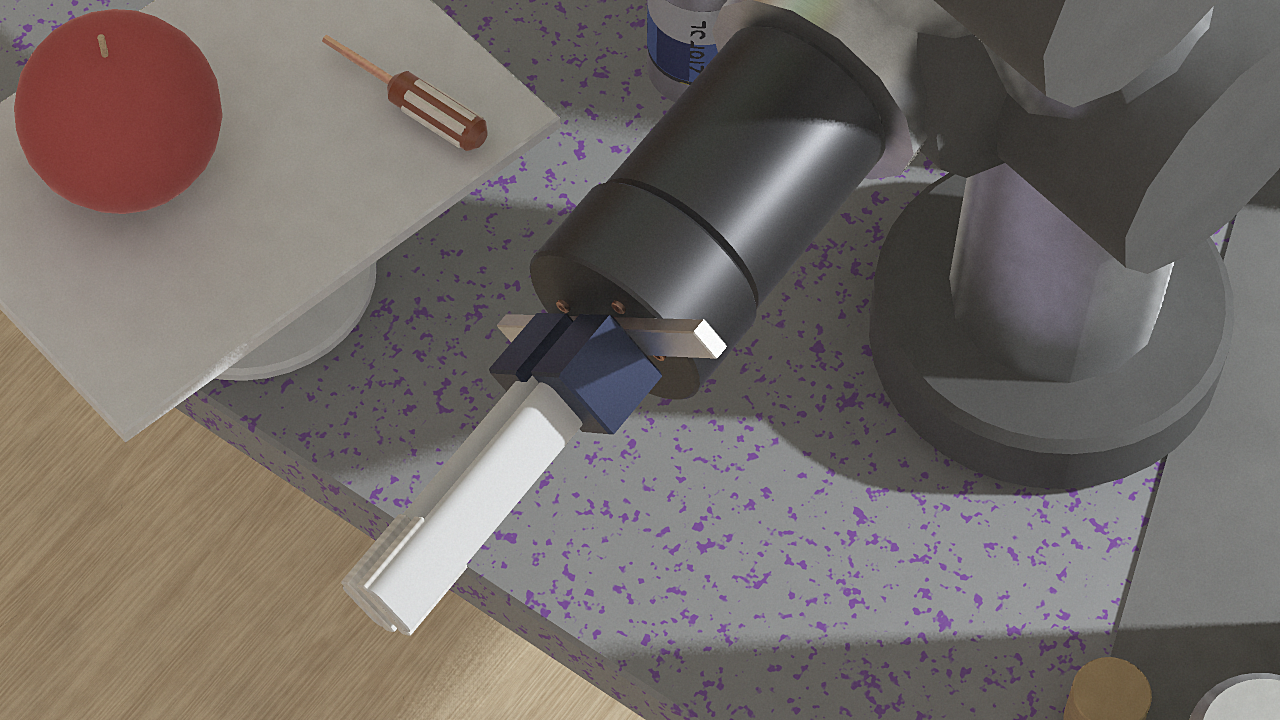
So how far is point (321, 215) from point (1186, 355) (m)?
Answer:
about 0.333 meters
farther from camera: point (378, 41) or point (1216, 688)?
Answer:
point (378, 41)
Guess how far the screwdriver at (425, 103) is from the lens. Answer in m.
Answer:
about 1.134 meters
